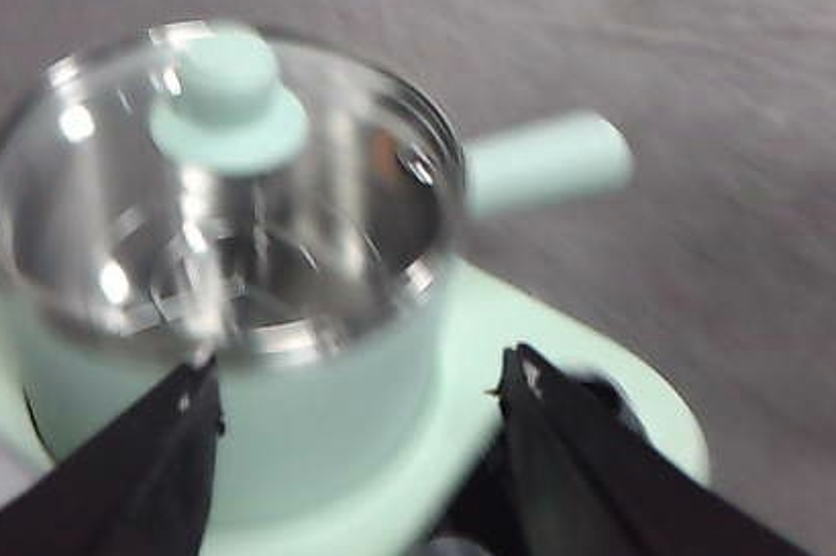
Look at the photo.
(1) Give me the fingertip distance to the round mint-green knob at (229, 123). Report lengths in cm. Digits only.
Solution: 17.2
